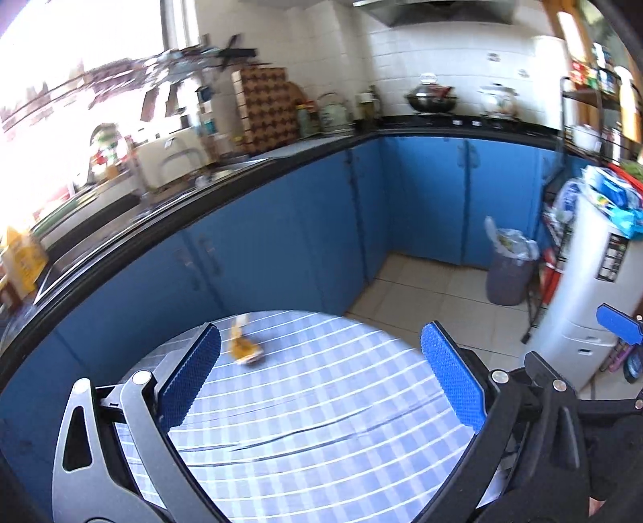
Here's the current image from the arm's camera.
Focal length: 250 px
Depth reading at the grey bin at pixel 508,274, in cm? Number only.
90.0
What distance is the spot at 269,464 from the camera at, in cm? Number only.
20.3
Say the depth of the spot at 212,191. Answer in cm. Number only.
53.1
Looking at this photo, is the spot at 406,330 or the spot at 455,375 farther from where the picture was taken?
spot at 406,330
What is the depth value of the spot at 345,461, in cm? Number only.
19.7
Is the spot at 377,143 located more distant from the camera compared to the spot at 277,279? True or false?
True
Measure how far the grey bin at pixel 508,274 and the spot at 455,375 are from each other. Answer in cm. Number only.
116.2
